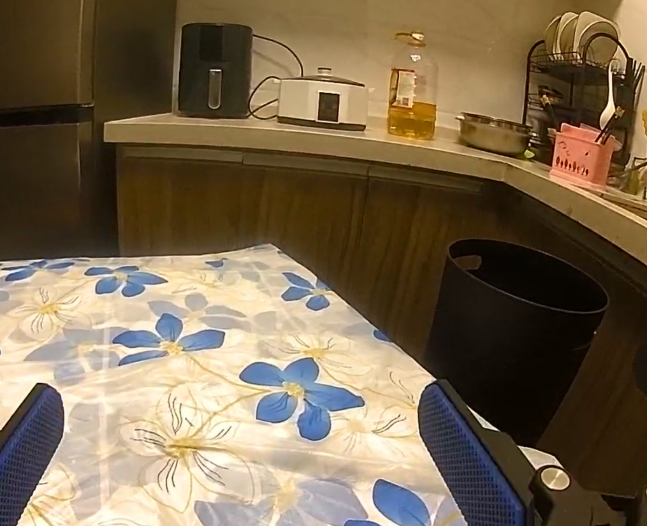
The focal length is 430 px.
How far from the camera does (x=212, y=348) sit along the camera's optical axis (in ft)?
1.227

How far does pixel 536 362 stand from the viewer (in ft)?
1.379

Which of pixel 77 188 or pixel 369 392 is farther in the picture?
pixel 77 188

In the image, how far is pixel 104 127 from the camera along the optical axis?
0.902m

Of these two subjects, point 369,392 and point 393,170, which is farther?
point 393,170

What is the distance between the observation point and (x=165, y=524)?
0.206m

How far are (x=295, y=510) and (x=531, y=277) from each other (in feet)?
1.644

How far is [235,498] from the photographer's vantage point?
0.776ft

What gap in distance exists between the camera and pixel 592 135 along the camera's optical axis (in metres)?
0.866

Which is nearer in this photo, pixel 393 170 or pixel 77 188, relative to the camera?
pixel 77 188

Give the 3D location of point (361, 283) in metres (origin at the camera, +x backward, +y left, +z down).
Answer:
(-1.098, -0.097, 0.051)

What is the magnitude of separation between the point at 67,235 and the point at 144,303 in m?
0.614

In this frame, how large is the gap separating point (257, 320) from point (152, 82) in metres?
1.065

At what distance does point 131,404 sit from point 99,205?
0.809m

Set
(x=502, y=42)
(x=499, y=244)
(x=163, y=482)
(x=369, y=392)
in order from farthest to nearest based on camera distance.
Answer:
(x=502, y=42)
(x=499, y=244)
(x=369, y=392)
(x=163, y=482)

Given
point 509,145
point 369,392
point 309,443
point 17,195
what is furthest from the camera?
point 509,145

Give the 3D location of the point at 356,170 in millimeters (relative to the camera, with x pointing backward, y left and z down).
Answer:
(-994, -81, -215)

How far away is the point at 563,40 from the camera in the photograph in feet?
3.687

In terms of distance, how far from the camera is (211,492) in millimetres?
236

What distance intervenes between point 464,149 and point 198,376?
1.066m

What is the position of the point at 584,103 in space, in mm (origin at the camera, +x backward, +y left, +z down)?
(-1111, -843, -486)

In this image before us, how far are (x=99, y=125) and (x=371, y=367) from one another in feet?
2.820

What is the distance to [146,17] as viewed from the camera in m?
1.037
